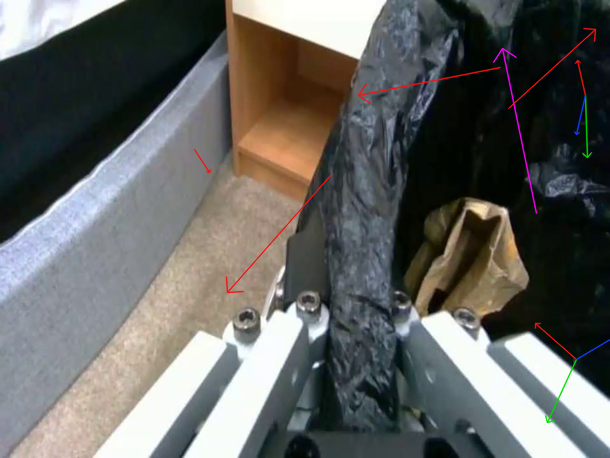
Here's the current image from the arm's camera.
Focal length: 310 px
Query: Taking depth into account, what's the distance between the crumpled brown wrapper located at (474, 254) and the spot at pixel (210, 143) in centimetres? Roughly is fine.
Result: about 54 cm
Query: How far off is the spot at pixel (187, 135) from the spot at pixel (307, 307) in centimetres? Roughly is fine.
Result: about 52 cm
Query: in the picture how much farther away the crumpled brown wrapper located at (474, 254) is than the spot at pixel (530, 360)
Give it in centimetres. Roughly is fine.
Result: about 14 cm
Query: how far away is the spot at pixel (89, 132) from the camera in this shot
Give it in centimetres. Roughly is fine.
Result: about 41 cm
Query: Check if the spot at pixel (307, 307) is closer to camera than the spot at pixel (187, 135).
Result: yep
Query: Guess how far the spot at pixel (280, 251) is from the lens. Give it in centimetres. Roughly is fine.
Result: about 62 cm
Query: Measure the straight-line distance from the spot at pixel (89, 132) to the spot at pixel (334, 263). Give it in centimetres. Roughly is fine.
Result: about 44 cm
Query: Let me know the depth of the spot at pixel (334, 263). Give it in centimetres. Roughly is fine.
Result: about 10 cm
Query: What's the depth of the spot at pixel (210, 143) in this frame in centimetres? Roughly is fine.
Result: about 64 cm
